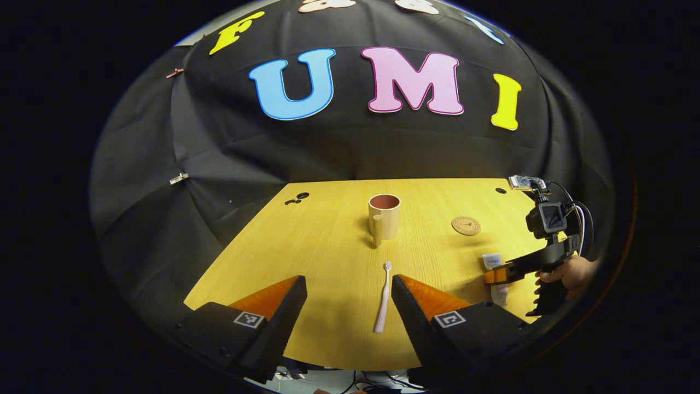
- closer: the white toothbrush @ 381,317 or the beige cup @ 384,216: the white toothbrush
- measured depth of the coaster @ 466,225: 41.4 cm
- Euclidean distance the white toothbrush @ 381,317 to the beige cup @ 384,216: 24.0 cm
- closer to viewer the spot at pixel 277,234 vs the toothpaste @ 492,261: the toothpaste @ 492,261
- the wooden table @ 328,246 z-depth: 41.5 cm
